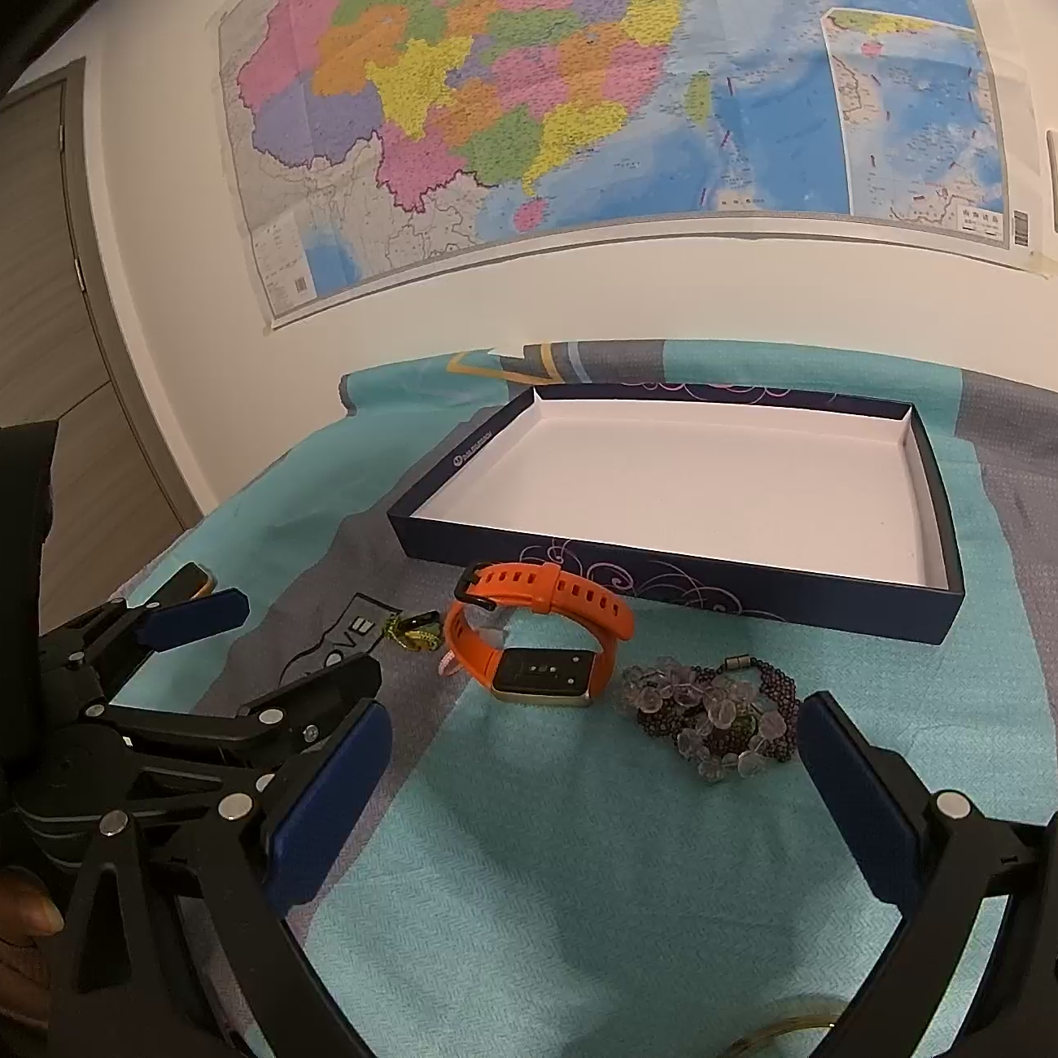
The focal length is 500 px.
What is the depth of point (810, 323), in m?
0.342
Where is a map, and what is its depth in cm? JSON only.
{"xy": [522, 145], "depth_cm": 32.6}
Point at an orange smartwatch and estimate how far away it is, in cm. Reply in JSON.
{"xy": [522, 674], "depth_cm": 19.9}
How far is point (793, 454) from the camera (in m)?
0.302
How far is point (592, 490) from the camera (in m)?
0.308
